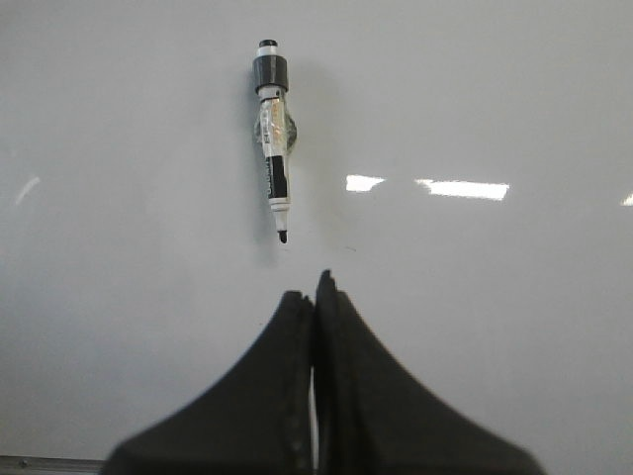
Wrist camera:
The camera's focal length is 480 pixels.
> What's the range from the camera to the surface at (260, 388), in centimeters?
About 7.5 cm.
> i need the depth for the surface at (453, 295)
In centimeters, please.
About 35.6 cm.
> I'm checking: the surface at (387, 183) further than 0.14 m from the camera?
Yes.
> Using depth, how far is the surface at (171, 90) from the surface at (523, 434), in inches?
About 14.1 in.
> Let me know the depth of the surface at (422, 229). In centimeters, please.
About 35.7 cm.
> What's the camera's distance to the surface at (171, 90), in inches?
About 14.0 in.
